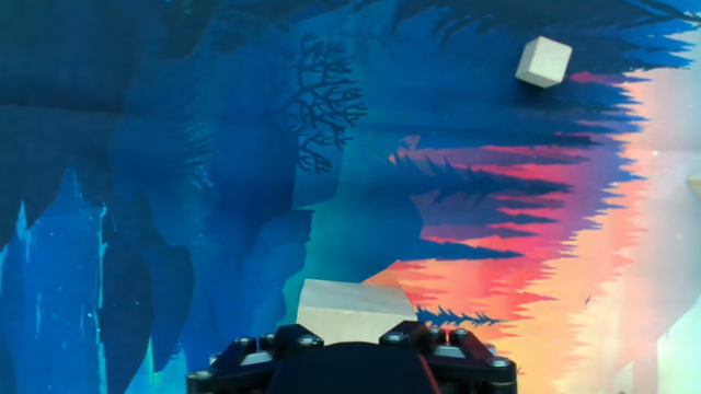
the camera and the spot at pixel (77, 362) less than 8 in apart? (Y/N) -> N
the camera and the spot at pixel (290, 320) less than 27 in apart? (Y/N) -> Y
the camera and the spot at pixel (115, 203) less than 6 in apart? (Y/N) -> N
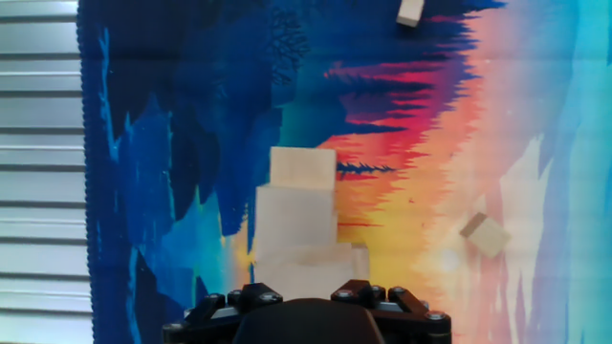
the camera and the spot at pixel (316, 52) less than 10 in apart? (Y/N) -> N
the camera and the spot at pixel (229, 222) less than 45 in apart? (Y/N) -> Y
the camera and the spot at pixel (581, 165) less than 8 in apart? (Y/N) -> N
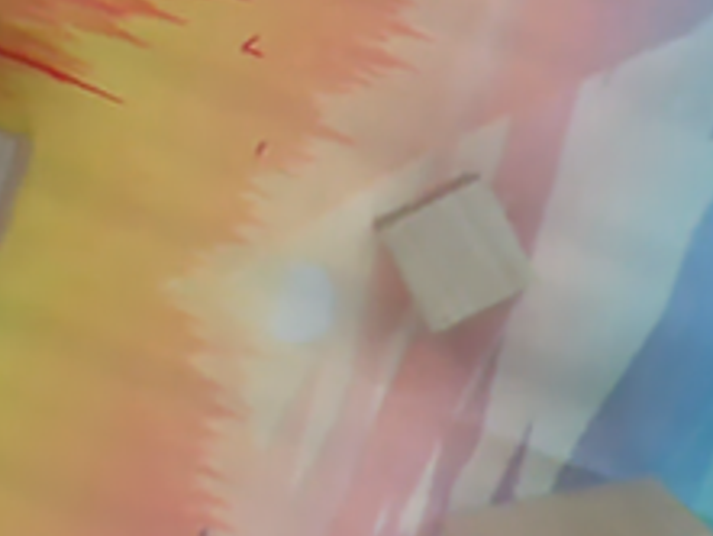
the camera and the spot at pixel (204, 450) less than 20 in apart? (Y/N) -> Y
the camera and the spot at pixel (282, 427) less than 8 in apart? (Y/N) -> N
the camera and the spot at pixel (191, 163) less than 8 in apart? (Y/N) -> N
